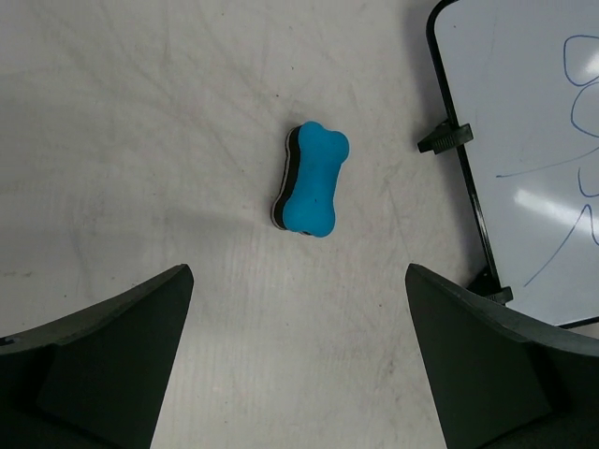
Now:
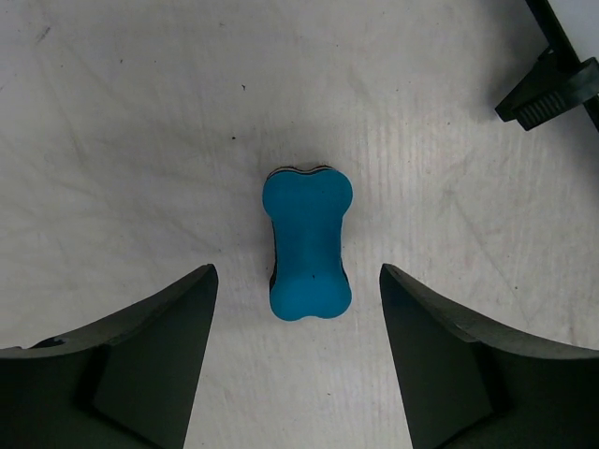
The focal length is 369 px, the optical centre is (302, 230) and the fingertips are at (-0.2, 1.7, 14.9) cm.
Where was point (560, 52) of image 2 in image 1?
[453, 119]
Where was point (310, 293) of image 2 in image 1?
[311, 211]
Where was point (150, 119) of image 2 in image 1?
[227, 58]
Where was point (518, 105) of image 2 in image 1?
[434, 138]
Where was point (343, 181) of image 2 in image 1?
[346, 142]
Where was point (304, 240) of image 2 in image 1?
[318, 171]
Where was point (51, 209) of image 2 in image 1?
[120, 86]
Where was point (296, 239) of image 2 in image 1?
[313, 167]
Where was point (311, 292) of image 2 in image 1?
[312, 211]
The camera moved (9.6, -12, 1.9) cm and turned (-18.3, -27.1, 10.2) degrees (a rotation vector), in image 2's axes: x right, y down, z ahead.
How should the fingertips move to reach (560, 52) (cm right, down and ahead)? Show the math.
In image 1: (453, 119)
Lens distortion: small
Corrected for the turn = (453, 119) rotated by (18.3, 27.1, -10.2) degrees = (757, -198)
Shift in y = -198 - 52 = -250 px
Pixels from centre = -198 - 230 = -428 px
Depth = (focal length * move down - pixels from centre * move ahead) / shift = (369 * (-12) - (-428) * 1.9) / (-250) = (-4428 - (-813.2)) / (-250) = -3614.8 / (-250) = 14.5 cm
Right of the camera: about 10.3 cm
Down from the camera: about -7.1 cm
Offset = (right, down, depth) - fingertips = (10.3, -7.1, 14.5) - (-0.2, 1.7, 14.9) = (10.5, -8.8, -0.4) cm
Between the fingers? no
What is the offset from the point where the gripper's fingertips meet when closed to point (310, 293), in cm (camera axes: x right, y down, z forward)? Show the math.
In image 1: (311, 211)
Lens distortion: small
Corrected for the turn = (311, 211) rotated by (18.3, 27.1, -10.2) degrees = (495, 53)
Shift in y = 53 - 293 = -240 px
Pixels from centre = 53 - 230 = -177 px
Depth = (focal length * move down - pixels from centre * move ahead) / shift = (369 * (-12) - (-177) * 1.9) / (-240) = (-4428 - (-336.3)) / (-240) = -4091.7 / (-240) = 17.0 cm
Right of the camera = (x - centre x) * depth / focal length = (310 - 302) * 17.0 / 369 = 0.4 cm
Down from the camera = (y - centre y) * depth / focal length = (293 - 230) * 17.0 / 369 = 2.9 cm
Offset = (right, down, depth) - fingertips = (0.4, 2.9, 17.0) - (-0.2, 1.7, 14.9) = (0.6, 1.2, 2.1) cm
Between the fingers? no
